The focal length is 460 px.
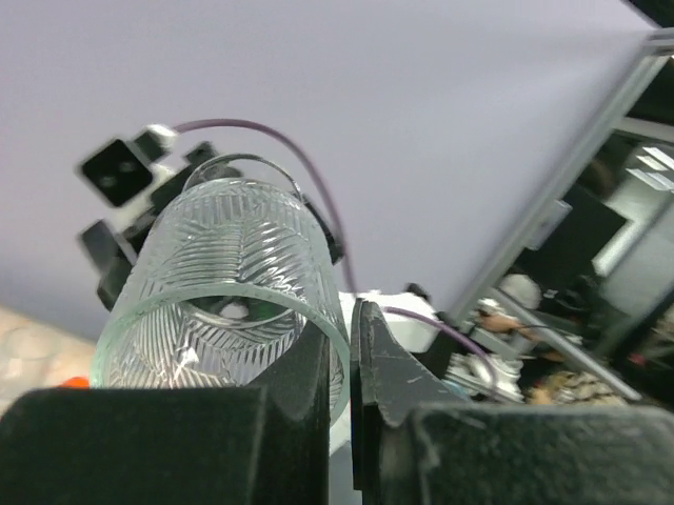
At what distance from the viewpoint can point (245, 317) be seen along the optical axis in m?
0.172

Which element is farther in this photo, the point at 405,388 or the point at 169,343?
the point at 169,343

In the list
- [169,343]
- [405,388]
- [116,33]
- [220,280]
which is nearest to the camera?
[405,388]

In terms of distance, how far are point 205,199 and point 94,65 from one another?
709 millimetres

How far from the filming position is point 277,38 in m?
0.707

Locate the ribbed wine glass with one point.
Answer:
(232, 253)

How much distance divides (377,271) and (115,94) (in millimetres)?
541

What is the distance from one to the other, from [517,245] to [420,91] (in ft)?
1.114

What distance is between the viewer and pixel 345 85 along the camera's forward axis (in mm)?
736

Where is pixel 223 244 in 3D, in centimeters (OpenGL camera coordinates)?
(-3.4, 0.2, -13.9)

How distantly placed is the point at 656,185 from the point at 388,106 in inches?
186.13

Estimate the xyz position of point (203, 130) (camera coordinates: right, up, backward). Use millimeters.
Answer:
(-220, 201, -755)

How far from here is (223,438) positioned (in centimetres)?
3.2

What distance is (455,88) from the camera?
2.445 ft

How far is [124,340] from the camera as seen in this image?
134 mm

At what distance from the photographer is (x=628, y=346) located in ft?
13.583

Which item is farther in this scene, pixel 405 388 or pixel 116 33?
pixel 116 33

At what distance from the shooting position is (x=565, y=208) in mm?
925
